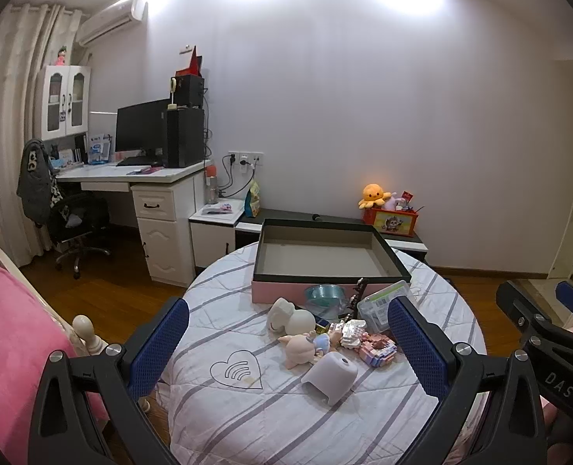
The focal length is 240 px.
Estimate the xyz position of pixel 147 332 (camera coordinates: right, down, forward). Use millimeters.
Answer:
(-53, 38, 75)

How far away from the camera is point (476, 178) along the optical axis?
139.8cm

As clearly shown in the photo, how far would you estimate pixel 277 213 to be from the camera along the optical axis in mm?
1627

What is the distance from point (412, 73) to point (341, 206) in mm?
1097

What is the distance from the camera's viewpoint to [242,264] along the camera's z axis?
49.7 cm

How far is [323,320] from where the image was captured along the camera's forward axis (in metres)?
0.352

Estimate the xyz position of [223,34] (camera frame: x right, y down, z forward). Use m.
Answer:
(-0.445, -1.386, 1.217)

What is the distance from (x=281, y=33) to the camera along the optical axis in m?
1.194

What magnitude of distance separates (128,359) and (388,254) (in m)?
0.508

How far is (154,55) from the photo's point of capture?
4.233ft

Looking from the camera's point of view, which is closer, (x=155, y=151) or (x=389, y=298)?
(x=389, y=298)

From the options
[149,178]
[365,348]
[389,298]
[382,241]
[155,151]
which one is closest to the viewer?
[365,348]

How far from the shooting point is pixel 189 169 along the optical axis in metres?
1.313

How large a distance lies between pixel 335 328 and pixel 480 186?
1887mm

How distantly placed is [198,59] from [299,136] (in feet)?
2.855

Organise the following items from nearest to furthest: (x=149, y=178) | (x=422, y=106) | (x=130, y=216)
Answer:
(x=149, y=178) < (x=422, y=106) < (x=130, y=216)

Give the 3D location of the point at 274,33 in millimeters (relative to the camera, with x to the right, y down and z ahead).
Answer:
(-81, -1328, 1198)

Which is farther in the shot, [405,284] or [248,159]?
[248,159]

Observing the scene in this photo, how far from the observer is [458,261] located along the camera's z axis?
5.529 feet

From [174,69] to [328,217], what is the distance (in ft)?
5.234

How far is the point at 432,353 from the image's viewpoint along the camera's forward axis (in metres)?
0.067

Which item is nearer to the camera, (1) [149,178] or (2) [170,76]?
(1) [149,178]

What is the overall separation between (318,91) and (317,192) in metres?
0.687
